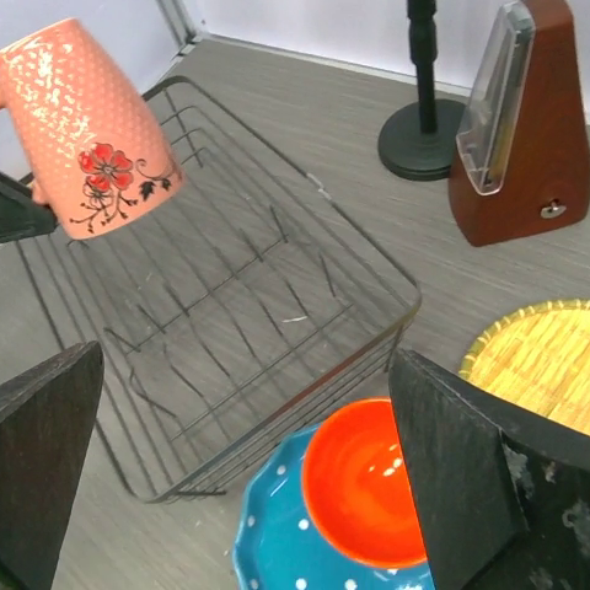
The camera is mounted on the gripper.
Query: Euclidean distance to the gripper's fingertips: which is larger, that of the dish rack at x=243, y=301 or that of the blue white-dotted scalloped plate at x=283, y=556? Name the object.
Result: the dish rack
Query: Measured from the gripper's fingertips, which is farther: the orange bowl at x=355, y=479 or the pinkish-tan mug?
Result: the orange bowl
